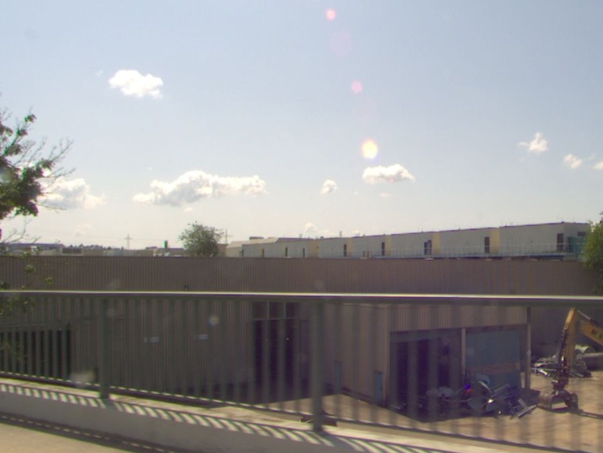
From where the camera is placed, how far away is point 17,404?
22.7 feet

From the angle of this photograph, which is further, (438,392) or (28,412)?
(438,392)

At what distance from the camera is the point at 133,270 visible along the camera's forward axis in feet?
158

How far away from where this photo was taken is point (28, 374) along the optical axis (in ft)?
23.3

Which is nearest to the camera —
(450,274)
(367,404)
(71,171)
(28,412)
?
(28,412)

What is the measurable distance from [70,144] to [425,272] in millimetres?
40628

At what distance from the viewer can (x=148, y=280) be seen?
4843 cm

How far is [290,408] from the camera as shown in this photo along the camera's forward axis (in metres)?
42.2

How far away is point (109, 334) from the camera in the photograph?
6.32 m

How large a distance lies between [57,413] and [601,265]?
226ft

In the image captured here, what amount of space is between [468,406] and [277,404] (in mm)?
12099

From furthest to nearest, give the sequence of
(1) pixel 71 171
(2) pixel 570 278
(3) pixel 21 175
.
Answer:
(2) pixel 570 278, (1) pixel 71 171, (3) pixel 21 175

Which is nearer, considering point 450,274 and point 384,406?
point 384,406

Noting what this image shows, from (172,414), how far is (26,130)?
81.5ft

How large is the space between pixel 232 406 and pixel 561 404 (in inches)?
826

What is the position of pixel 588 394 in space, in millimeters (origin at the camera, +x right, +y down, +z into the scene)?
(19958, 11211, 44490)

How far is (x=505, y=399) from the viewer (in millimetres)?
40530

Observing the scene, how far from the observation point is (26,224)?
19787 millimetres

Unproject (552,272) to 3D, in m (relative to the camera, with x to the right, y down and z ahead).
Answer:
(24.67, 4.21, 63.85)

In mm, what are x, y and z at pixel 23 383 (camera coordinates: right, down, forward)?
(-2703, 1517, 7275)

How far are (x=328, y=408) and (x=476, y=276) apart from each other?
78.9ft

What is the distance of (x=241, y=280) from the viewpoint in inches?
2006
